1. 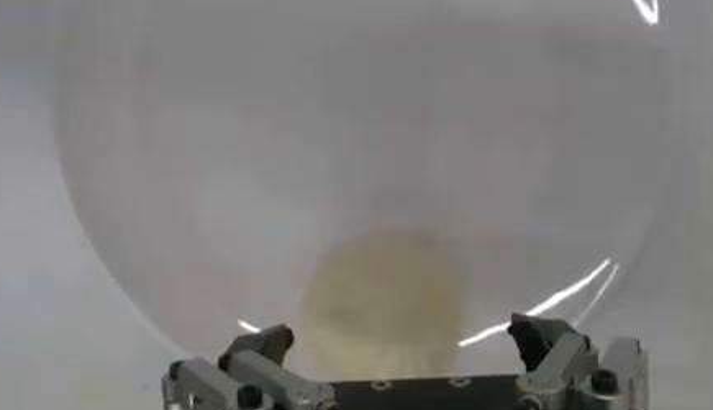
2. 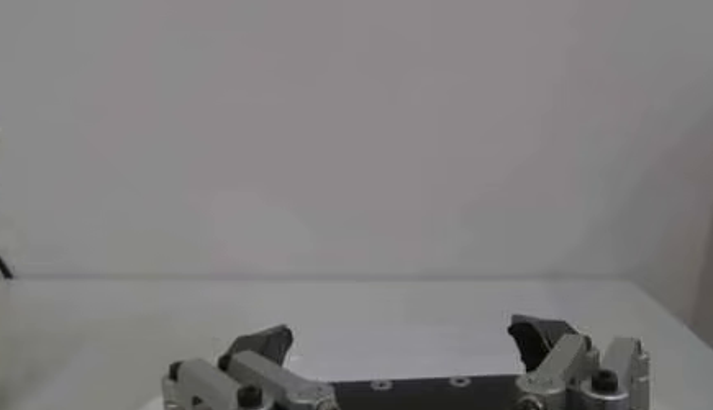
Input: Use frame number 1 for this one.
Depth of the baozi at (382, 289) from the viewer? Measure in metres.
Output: The camera is 0.292 metres from the baozi at (382, 289).
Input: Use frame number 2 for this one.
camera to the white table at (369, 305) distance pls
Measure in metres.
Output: The depth is 0.535 metres.
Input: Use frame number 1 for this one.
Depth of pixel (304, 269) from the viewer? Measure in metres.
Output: Estimated at 0.290 metres.
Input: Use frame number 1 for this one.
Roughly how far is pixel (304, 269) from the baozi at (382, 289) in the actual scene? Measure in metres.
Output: Somewhere around 0.044 metres.
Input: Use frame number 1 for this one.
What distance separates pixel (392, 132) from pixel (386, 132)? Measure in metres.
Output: I get 0.004 metres.
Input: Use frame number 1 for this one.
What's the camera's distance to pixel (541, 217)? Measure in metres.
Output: It's roughly 0.298 metres from the lens.
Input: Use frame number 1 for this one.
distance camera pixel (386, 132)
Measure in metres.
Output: Roughly 0.290 metres from the viewpoint.
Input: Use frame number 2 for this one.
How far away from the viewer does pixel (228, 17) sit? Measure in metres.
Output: Maybe 0.551 metres.
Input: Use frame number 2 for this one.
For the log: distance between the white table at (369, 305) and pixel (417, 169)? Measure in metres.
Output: About 0.152 metres, straight-line.
